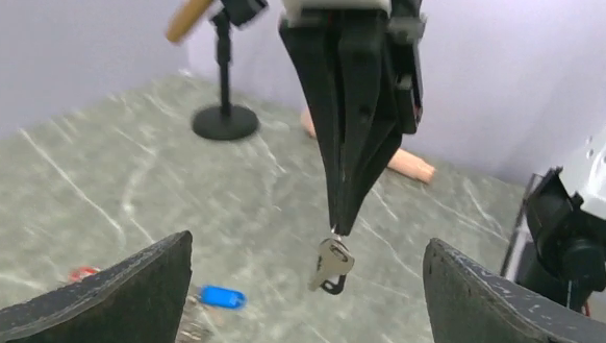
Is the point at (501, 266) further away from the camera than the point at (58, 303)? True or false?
true

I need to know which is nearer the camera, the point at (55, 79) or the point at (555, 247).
Going with the point at (555, 247).

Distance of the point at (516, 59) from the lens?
63.4 centimetres.

